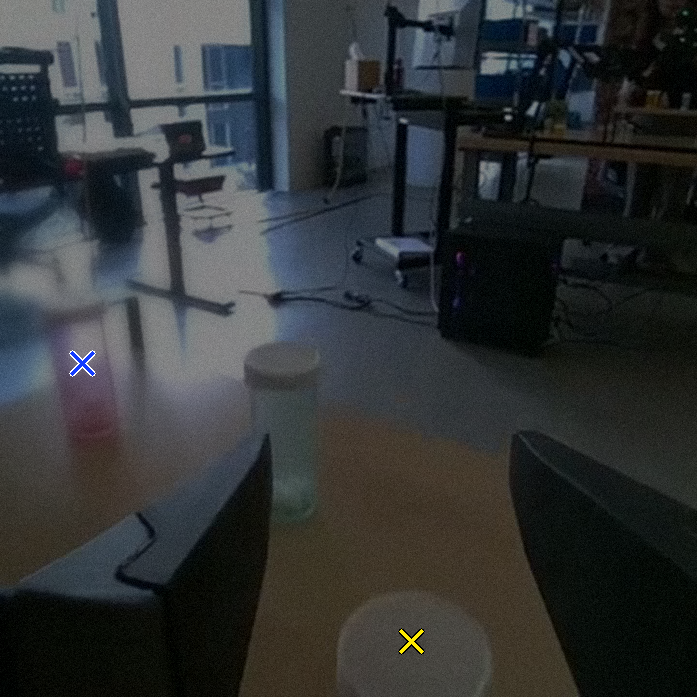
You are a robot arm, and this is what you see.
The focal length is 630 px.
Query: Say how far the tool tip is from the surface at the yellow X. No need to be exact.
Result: 33 millimetres
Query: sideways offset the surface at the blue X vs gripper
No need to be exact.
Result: left by 123 millimetres
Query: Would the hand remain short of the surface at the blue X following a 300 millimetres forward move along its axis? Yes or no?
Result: no
